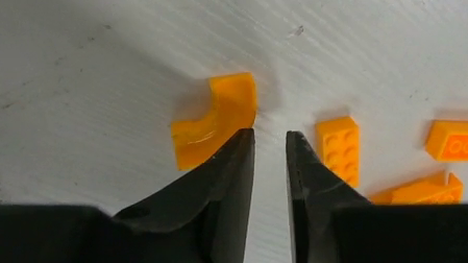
(1) Trading the positions of the orange brick at (452, 141) and the orange curved lego at (200, 138), which of them, the orange curved lego at (200, 138) or the orange brick at (452, 141), moves to the left? Return JSON.
Solution: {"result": "the orange brick"}
(2) If the image were rotated 180 degrees, which side of the orange brick at (452, 141) would the orange curved lego at (200, 138) be on, right or left? Return JSON.
Solution: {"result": "right"}
